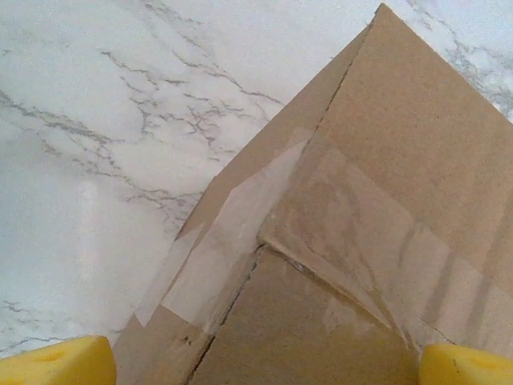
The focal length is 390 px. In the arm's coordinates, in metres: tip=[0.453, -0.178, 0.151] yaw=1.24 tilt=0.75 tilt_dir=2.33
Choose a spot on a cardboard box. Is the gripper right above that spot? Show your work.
Cardboard box: at (390, 221)
Spot straight below the gripper: (267, 361)
Offset right in the picture ≈ 0.020 m
Offset up in the picture ≈ 0.032 m
Picture right, in the arm's axes = (cos(yaw), sin(yaw)) = (cos(1.24), sin(1.24)) = (0.325, 0.946)
Picture up, in the arm's axes = (-sin(yaw), cos(yaw)) = (-0.946, 0.325)
Move = offset right * picture right + offset up * picture up = 0.020 * (0.325, 0.946) + 0.032 * (-0.946, 0.325) = (-0.024, 0.029) m
New position = tip + move = (0.453, -0.178) + (-0.024, 0.029) = (0.429, -0.149) m
Distance to move = sqrt((-0.024)^2 + 0.029^2) = 0.038 m
Lined up (within 0.02 m)? 0.038 >= 0.02, so no
